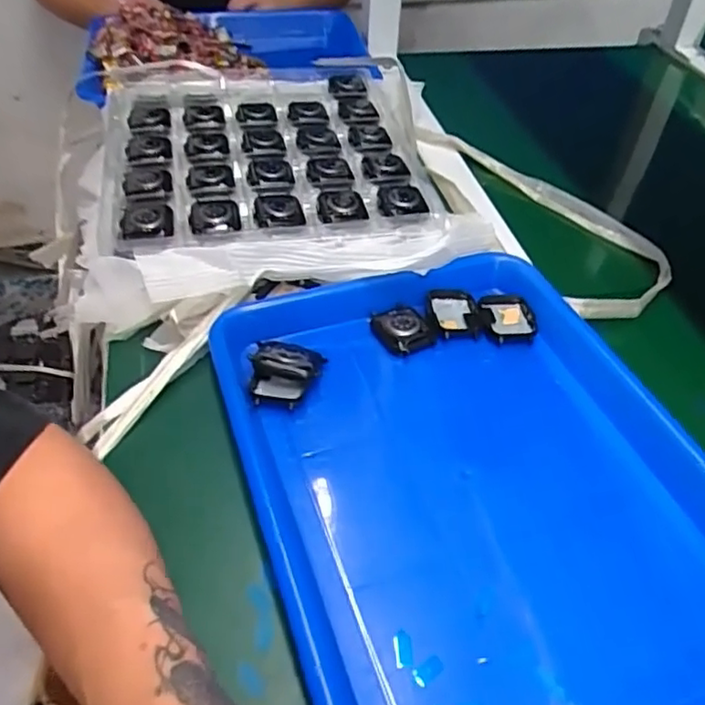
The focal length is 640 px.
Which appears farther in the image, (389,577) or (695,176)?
(695,176)

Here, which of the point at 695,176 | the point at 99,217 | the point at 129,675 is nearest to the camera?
the point at 129,675

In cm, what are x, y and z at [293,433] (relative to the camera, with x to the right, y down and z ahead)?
(-3.8, 5.3, 41.5)

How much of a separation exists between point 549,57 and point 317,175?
58.7 cm

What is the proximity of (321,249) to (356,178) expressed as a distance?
10.4 centimetres

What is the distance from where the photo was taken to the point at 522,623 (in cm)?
32.9

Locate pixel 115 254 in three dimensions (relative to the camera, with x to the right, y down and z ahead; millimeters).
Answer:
(-175, -73, 473)

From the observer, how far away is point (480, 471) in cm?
39.7

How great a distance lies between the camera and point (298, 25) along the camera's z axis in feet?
2.819

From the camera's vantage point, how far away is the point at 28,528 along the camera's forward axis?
29.4 cm

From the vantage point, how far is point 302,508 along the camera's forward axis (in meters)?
0.372

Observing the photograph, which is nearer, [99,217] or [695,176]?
[99,217]

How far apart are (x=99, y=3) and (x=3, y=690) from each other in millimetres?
1029

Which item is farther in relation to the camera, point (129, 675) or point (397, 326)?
point (397, 326)

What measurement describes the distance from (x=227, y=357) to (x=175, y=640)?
21.4 cm

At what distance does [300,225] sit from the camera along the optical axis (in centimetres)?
48.7

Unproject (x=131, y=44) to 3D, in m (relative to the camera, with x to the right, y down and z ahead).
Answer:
(-0.264, -0.368, 0.763)

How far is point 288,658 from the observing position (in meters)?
0.310

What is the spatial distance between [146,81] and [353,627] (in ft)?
1.928

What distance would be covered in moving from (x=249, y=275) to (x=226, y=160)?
0.158 m

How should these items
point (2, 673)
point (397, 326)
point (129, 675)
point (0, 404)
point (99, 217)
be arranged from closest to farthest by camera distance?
point (129, 675) → point (0, 404) → point (397, 326) → point (99, 217) → point (2, 673)

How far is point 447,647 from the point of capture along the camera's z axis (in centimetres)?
31.4

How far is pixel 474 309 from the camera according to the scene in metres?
0.482
